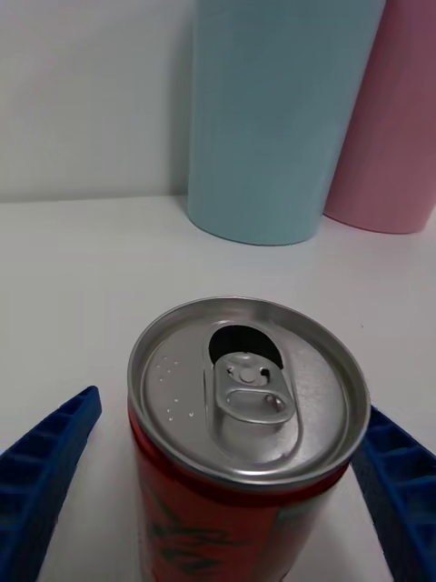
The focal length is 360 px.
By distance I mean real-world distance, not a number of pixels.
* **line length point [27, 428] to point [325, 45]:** 31.1 cm
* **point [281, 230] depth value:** 35.1 cm
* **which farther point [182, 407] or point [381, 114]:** point [381, 114]
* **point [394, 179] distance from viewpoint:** 37.3 cm
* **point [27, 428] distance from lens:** 17.0 cm
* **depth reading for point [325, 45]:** 25.7 cm
